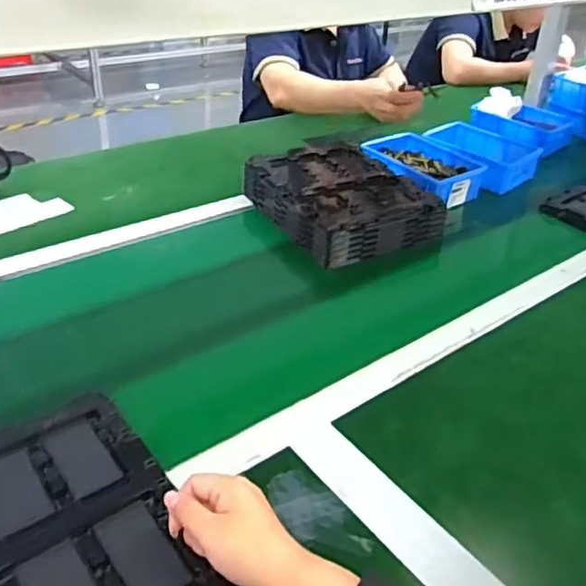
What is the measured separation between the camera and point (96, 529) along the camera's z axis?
0.525m

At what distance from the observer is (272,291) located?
0.910 m

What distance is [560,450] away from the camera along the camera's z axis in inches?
26.39

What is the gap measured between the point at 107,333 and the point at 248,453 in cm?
30.3

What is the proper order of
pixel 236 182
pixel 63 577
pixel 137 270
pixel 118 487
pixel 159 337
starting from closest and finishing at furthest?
1. pixel 63 577
2. pixel 118 487
3. pixel 159 337
4. pixel 137 270
5. pixel 236 182

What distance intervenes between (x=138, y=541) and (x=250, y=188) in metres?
0.647

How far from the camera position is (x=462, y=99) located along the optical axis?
5.595ft

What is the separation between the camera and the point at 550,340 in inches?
30.62

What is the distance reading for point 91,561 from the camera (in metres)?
0.500

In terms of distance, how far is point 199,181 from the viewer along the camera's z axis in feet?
3.706

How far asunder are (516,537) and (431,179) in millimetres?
642

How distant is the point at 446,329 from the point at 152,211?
532 millimetres

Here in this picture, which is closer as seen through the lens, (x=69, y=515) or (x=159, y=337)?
(x=69, y=515)

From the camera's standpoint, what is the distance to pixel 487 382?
2.364 ft

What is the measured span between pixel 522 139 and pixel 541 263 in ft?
1.051

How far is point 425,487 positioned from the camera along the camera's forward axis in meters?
0.581

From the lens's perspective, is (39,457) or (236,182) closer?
(39,457)

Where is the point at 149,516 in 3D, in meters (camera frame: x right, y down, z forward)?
(-0.117, 0.182, 0.533)

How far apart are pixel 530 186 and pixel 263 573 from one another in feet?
3.325

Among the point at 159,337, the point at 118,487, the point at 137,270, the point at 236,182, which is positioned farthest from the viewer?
the point at 236,182

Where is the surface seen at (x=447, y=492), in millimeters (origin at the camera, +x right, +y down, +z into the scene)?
(145, 182, 581)

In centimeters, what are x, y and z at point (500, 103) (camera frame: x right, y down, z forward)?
(46.8, -42.8, 135.2)
